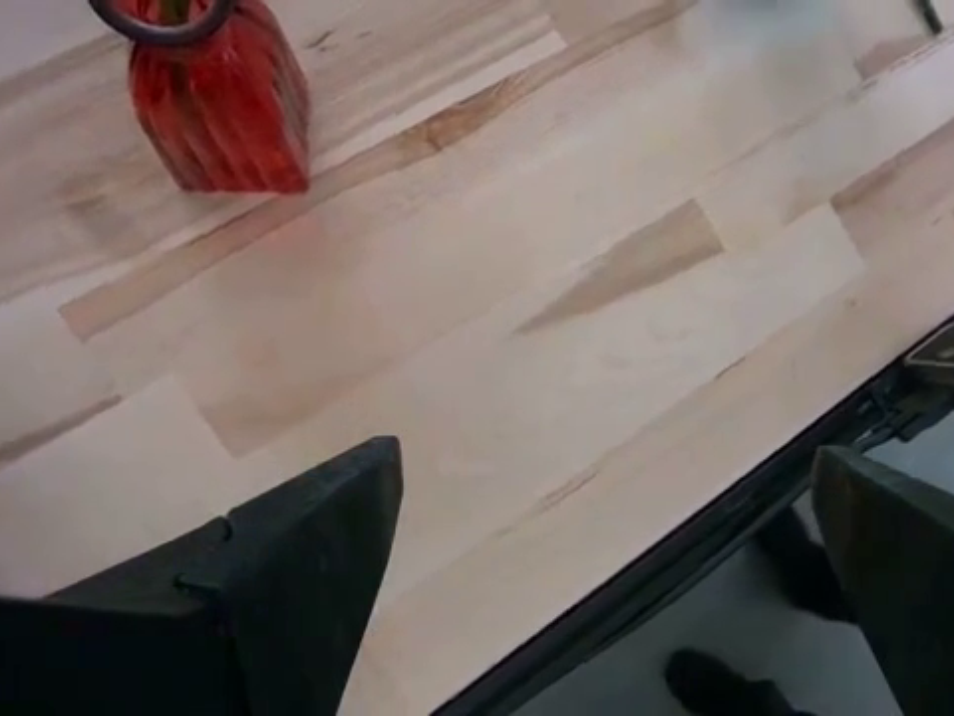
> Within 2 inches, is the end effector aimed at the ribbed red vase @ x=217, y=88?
No
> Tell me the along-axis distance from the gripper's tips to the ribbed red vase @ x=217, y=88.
0.122 metres
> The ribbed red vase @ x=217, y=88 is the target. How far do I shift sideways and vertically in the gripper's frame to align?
0.118 metres left, 0.068 metres up
